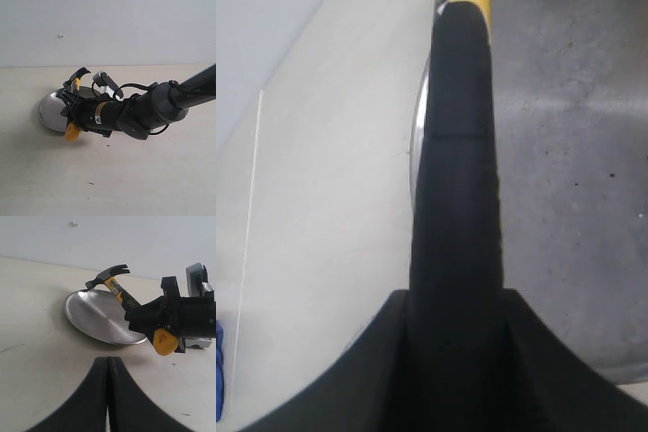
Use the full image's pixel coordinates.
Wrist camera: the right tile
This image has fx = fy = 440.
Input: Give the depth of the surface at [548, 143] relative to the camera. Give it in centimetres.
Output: about 18.2 centimetres
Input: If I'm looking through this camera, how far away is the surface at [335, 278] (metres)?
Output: about 0.364 metres
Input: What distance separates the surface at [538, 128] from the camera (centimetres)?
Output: about 18.7 centimetres
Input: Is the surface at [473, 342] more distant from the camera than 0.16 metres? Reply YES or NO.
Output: NO
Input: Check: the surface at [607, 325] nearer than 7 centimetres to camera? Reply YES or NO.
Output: NO
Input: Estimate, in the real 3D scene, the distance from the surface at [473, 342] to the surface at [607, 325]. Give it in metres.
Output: about 0.079 metres
